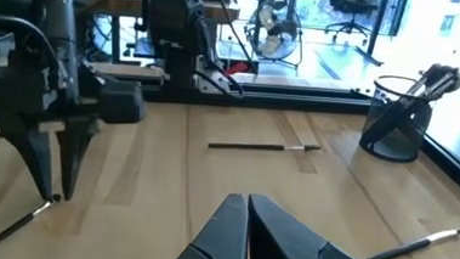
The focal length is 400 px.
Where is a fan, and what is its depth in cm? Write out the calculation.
Location: (273, 20)
Edges: (262, 5), (287, 56)
Size in the image = √((287 - 262)² + (56 - 5)²) = 57 px
Real size ≈ 54.1 cm
Depth = focal length · real size / size in the image = 400 · 54.1 / 57 = 379.6 cm
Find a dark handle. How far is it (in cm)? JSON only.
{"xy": [403, 251], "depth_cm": 38.4}
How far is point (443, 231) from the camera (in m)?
0.421
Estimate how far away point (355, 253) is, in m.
0.379
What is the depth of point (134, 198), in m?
0.423
